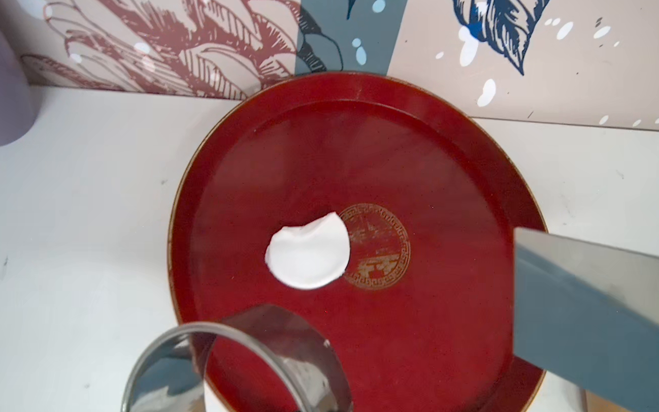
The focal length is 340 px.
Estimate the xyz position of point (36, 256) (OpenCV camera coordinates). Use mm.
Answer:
(-205, 34, 235)

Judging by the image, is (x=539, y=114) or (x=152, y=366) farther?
(x=539, y=114)

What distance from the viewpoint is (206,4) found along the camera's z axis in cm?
26.7

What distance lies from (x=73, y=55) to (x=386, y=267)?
0.30 meters

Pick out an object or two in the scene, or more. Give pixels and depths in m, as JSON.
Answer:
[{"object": "white table", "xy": [1, 303], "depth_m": 0.219}, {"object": "red plate", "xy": [372, 155], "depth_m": 0.322}]

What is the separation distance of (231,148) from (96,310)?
0.491ft

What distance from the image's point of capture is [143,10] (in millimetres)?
264

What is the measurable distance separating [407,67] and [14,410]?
38.0cm

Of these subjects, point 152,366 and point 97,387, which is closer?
point 152,366

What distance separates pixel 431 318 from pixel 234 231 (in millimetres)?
168

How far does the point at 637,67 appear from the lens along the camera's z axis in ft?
1.20

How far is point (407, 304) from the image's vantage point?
26.8 centimetres

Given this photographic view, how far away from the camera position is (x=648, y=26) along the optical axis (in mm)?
330

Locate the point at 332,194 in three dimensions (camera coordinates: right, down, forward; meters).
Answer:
(0.002, -0.008, 0.297)

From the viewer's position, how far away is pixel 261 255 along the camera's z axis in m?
0.26

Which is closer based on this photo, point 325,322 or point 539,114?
point 325,322

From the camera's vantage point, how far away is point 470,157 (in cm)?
33.8

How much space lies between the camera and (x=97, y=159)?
273 mm
